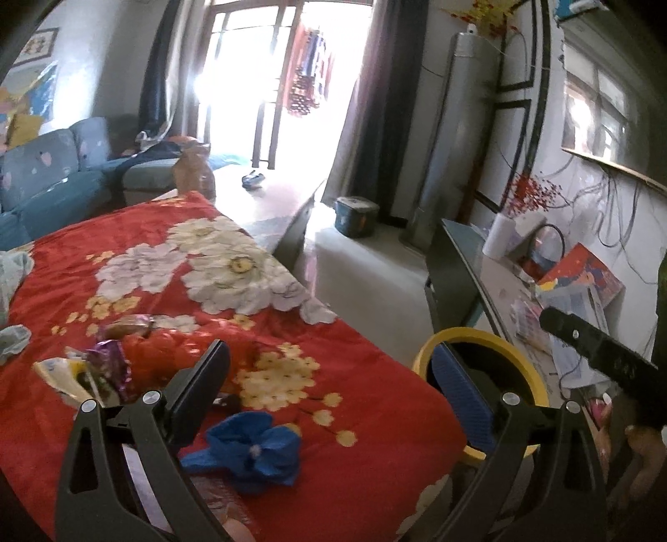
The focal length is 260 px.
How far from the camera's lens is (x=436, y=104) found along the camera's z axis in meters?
1.57

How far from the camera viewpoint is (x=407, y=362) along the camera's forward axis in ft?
3.27

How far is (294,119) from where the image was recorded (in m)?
2.54

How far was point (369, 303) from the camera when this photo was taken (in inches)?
51.06

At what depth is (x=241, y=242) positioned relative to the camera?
41.1 cm

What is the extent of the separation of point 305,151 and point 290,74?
0.89 meters

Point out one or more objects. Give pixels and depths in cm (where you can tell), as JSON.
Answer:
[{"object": "yellow-and-white wrapper", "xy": [63, 373]}, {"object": "crumpled blue paper", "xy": [246, 452], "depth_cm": 14.1}, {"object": "purple wrapper", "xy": [111, 365]}, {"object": "red flowered blanket", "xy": [259, 375], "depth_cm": 22.6}]

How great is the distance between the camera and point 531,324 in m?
0.56

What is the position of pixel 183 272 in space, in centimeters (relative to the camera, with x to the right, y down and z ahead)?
(-21.5, -0.3, 32.5)

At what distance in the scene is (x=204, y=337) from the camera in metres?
0.20

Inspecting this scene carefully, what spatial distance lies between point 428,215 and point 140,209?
1.77 metres

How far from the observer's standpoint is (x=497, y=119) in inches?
52.15

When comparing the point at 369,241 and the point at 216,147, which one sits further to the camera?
the point at 216,147

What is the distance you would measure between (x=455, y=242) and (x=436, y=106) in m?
1.31

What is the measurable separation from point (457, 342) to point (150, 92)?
3.00m

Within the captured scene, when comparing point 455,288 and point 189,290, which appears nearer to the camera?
point 189,290

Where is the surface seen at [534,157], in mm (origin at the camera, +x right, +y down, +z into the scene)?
(1081, -621, 944)

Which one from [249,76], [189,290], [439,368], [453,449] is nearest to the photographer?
[439,368]
